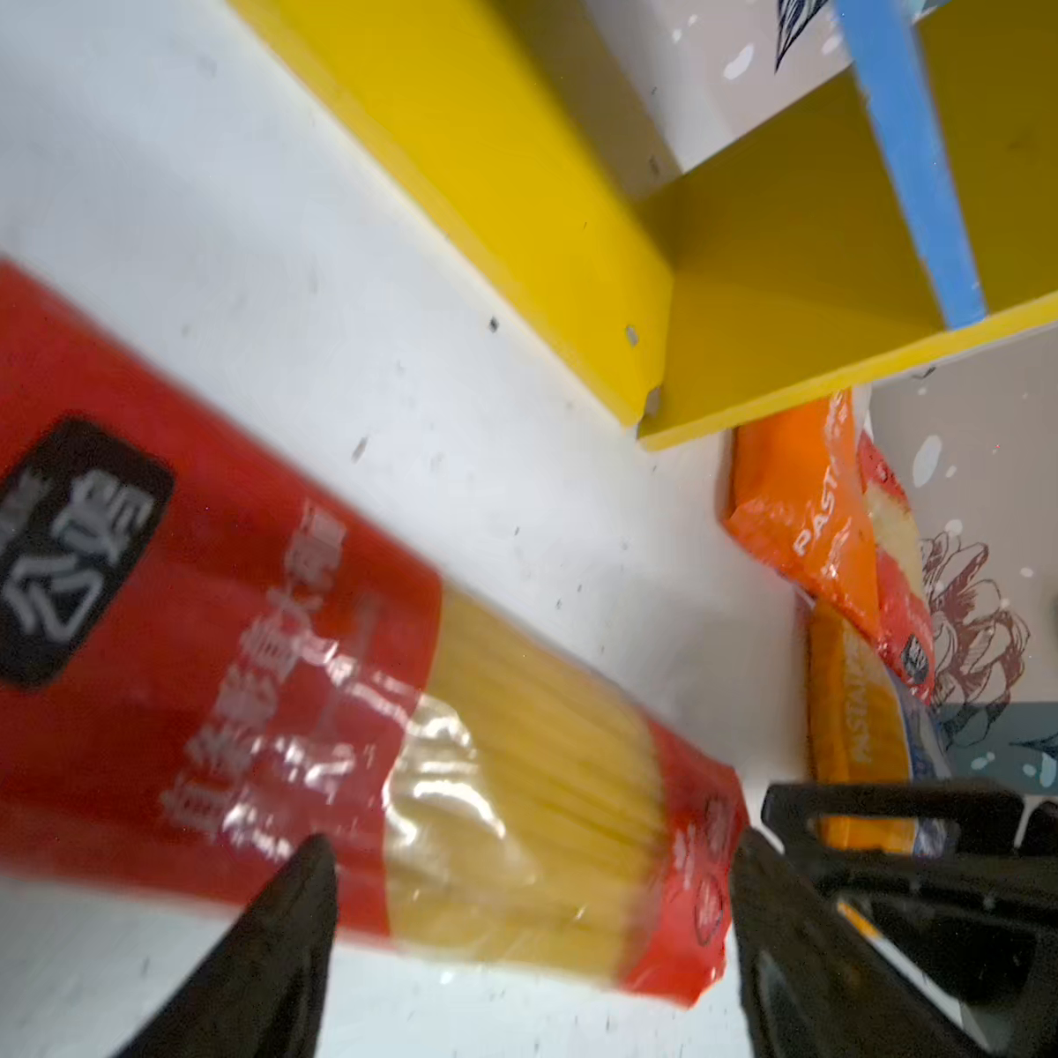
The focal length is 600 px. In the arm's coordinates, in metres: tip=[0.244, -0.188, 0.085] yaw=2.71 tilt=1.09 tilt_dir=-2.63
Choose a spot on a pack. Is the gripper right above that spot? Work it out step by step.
Pack: pixel (512, 759)
Going straight down, the gripper lands at: (349, 831)
Error right in the image ≈ 0.045 m
Error up in the image ≈ 0.012 m
Image right, in the arm's axes = (cos(yaw), sin(yaw)) = (cos(2.71), sin(2.71)) = (-0.908, 0.418)
Image up, in the arm's axes = (-sin(yaw), cos(yaw)) = (-0.418, -0.908)
Move = error right × image right + error up × image up = 0.045 × (-0.908, 0.418) + 0.012 × (-0.418, -0.908) = (-0.046, 0.008) m
Target = tip + move = (0.244, -0.188) + (-0.046, 0.008) = (0.198, -0.180) m
Distance to move = √((-0.046)² + 0.008²) = 0.047 m
Lined up (within 0.02 m)? 0.047 ≥ 0.02, so no
